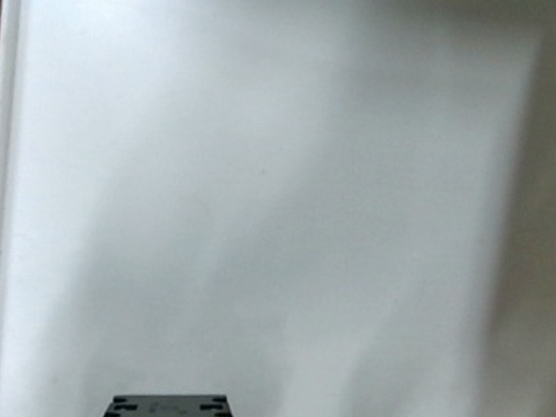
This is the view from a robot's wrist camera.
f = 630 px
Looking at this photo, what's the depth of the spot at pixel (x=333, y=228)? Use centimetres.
About 30.3cm.
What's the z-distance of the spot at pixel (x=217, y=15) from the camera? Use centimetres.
About 29.9cm.
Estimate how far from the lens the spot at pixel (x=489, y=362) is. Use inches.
About 12.4in.
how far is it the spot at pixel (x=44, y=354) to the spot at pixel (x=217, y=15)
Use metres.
About 0.177m.
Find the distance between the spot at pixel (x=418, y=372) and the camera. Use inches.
About 12.2in.
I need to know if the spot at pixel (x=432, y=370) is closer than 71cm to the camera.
Yes.
